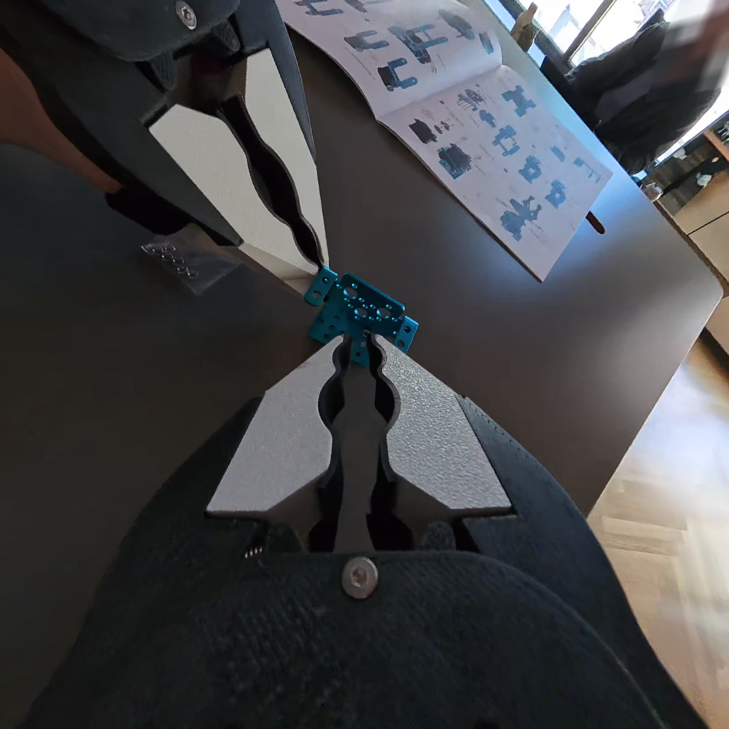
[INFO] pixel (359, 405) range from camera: 18 cm
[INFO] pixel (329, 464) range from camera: 7 cm
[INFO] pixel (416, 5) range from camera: 36 cm
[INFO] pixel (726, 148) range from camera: 212 cm
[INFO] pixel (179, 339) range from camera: 16 cm
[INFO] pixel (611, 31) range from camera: 230 cm
